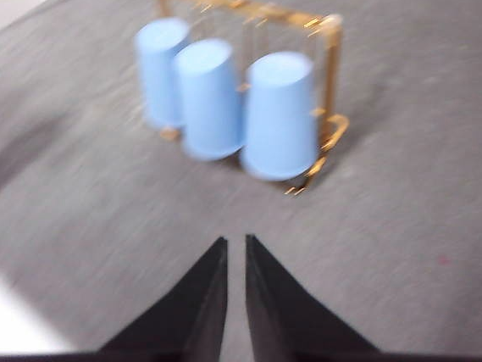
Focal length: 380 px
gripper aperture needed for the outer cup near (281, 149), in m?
Approximately 0.065 m.
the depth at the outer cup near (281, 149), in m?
Roughly 0.373 m from the viewpoint.
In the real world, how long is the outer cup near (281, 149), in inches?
I'd put the outer cup near (281, 149) at 5.0 in.
